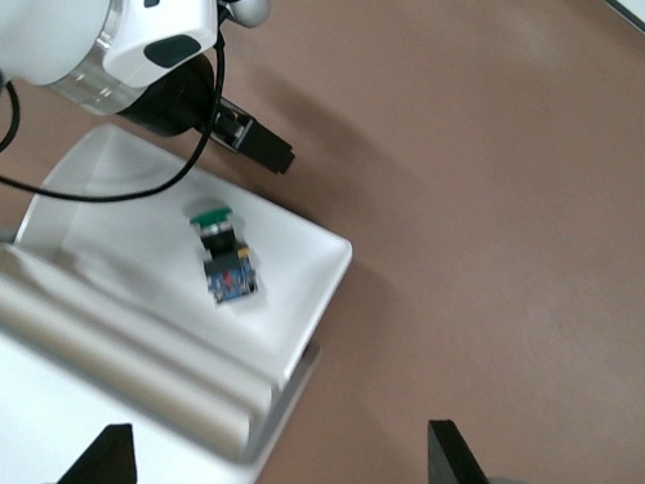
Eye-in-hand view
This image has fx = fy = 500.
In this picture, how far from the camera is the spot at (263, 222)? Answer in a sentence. As far as I can tell, the spot at (263, 222) is 449 millimetres from the camera.
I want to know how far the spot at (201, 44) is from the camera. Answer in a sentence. In this image, the depth of the spot at (201, 44) is roughly 259 millimetres.
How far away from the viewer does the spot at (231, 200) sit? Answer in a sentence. Looking through the camera, the spot at (231, 200) is about 453 millimetres away.
